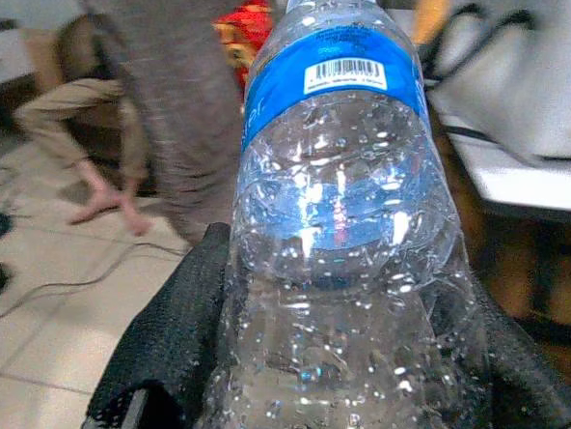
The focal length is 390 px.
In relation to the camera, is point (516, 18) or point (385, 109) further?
point (516, 18)

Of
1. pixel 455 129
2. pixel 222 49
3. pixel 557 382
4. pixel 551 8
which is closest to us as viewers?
pixel 557 382

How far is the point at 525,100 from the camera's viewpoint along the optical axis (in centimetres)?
43.1

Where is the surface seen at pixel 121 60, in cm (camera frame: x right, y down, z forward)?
(-28.8, -27.0, 67.4)

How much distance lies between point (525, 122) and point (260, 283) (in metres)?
0.477

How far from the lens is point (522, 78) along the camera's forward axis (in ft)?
1.423

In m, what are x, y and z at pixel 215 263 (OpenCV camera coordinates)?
(-0.013, 0.009, 0.073)

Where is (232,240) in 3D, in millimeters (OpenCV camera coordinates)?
(-10, 5, 73)

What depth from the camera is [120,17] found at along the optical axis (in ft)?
2.129

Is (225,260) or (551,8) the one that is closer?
(225,260)

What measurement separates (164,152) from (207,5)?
41.2 cm

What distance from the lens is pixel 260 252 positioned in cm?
6.7

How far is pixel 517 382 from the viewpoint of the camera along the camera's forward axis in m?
0.060

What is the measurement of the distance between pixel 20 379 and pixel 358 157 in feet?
3.997

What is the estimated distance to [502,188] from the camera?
1.292 ft

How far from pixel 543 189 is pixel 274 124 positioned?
41.6 cm

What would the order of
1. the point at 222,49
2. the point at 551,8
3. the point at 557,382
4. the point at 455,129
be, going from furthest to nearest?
the point at 222,49, the point at 455,129, the point at 551,8, the point at 557,382

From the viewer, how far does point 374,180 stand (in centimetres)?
7.0

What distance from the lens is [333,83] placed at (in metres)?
0.076

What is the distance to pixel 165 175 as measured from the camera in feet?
2.587

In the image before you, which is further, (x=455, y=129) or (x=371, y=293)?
(x=455, y=129)

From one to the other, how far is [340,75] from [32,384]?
1.196 m

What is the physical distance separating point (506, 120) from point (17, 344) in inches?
49.49
